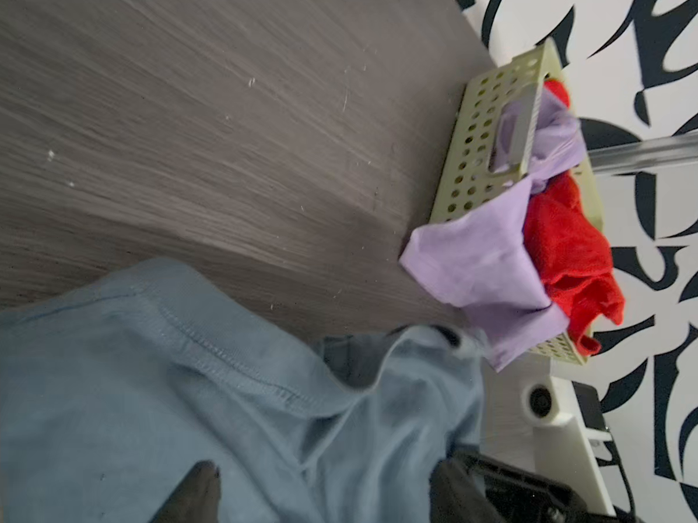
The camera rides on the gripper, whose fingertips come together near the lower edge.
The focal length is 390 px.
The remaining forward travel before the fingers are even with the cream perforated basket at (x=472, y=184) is 0.28 m.
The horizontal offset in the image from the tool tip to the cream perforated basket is 0.14 m to the right.
